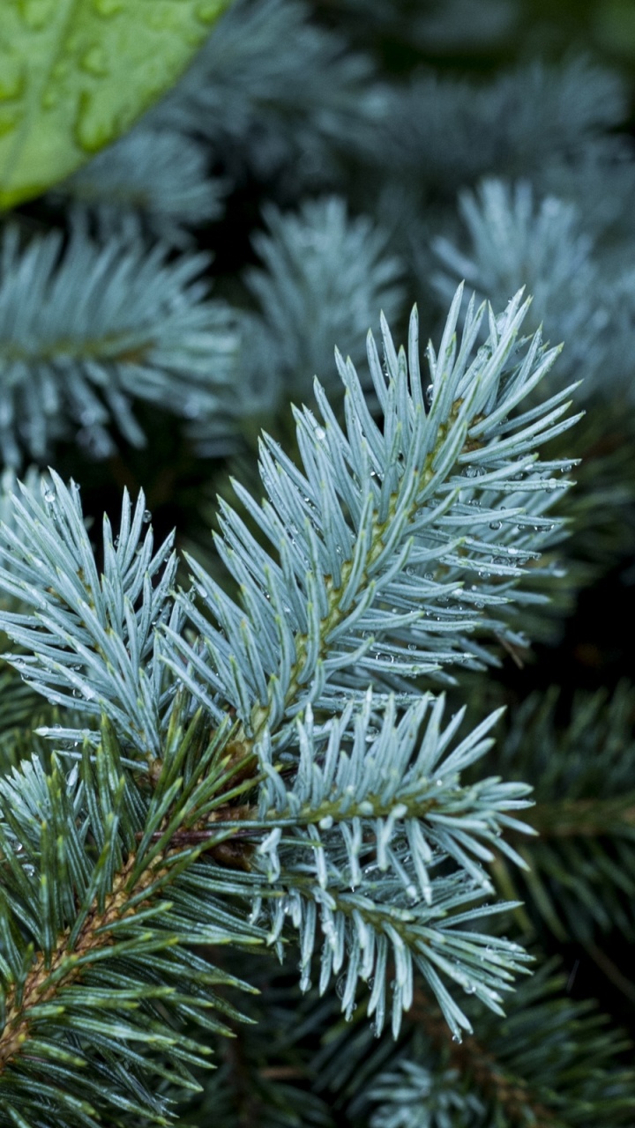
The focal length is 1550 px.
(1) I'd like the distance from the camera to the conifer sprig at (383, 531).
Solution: 0.294m.
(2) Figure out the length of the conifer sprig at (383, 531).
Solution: 0.095m.
